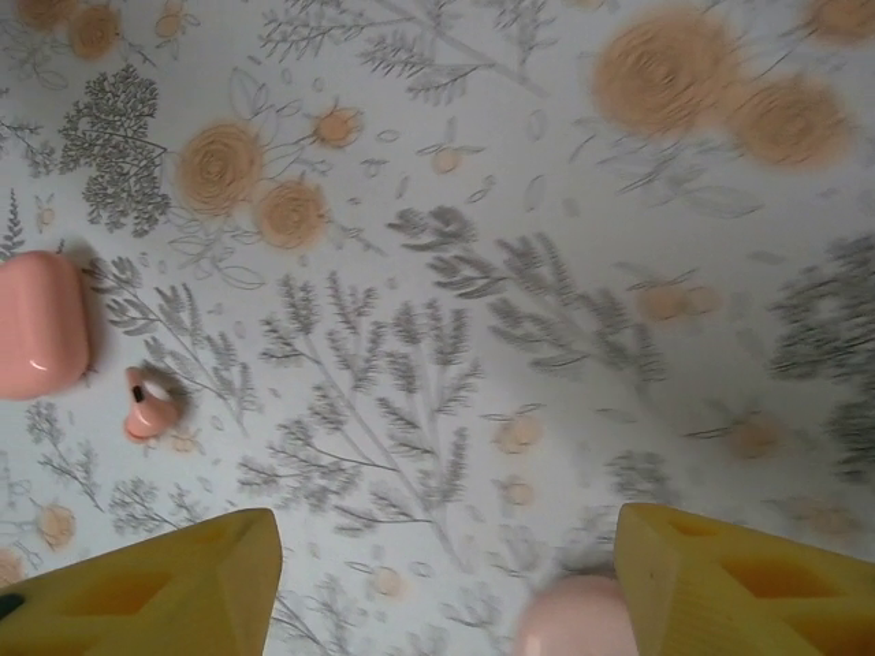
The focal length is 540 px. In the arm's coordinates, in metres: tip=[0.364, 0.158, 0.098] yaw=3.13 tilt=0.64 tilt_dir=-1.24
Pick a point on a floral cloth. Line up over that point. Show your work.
Floral cloth: at (475, 274)
Where the gripper would land: (507, 476)
Error right in the picture ~ -0.009 m
Error up in the picture ~ 0.069 m
Picture right, in the arm's axes = (cos(yaw), sin(yaw)) = (cos(3.13), sin(3.13)) = (-1.000, 0.012)
Picture up, in the arm's axes = (-sin(yaw), cos(yaw)) = (-0.012, -1.000)
Move = error right * picture right + error up * picture up = -0.009 * (-1.000, 0.012) + 0.069 * (-0.012, -1.000) = (0.008, -0.069) m
New position = tip + move = (0.364, 0.158) + (0.008, -0.069) = (0.372, 0.089) m
Length of the move = sqrt(0.008**2 + (-0.069)**2) = 0.069 m
Already lined up (within 0.02 m)? 0.069 >= 0.02, so no
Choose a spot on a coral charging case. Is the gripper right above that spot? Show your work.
Coral charging case: at (44, 328)
Where the gripper would land: (507, 476)
Error right in the picture ~ -0.179 m
Error up in the picture ~ 0.056 m
Picture right, in the arm's axes = (cos(yaw), sin(yaw)) = (cos(3.13), sin(3.13)) = (-1.000, 0.012)
Picture up, in the arm's axes = (-sin(yaw), cos(yaw)) = (-0.012, -1.000)
Move = error right * picture right + error up * picture up = -0.179 * (-1.000, 0.012) + 0.056 * (-0.012, -1.000) = (0.178, -0.058) m
New position = tip + move = (0.364, 0.158) + (0.178, -0.058) = (0.542, 0.100) m
Length of the move = sqrt(0.178**2 + (-0.058)**2) = 0.187 m
Lined up (within 0.02 m)? 0.187 >= 0.02, so no
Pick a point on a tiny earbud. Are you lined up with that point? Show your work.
Tiny earbud: at (153, 416)
Where the gripper would land: (507, 476)
Error right in the picture ~ -0.130 m
Error up in the picture ~ 0.021 m
Picture right, in the arm's axes = (cos(yaw), sin(yaw)) = (cos(3.13), sin(3.13)) = (-1.000, 0.012)
Picture up, in the arm's axes = (-sin(yaw), cos(yaw)) = (-0.012, -1.000)
Move = error right * picture right + error up * picture up = -0.130 * (-1.000, 0.012) + 0.021 * (-0.012, -1.000) = (0.130, -0.023) m
New position = tip + move = (0.364, 0.158) + (0.130, -0.023) = (0.494, 0.135) m
Length of the move = sqrt(0.130**2 + (-0.023)**2) = 0.132 m
Lined up (within 0.02 m)? 0.132 >= 0.02, so no
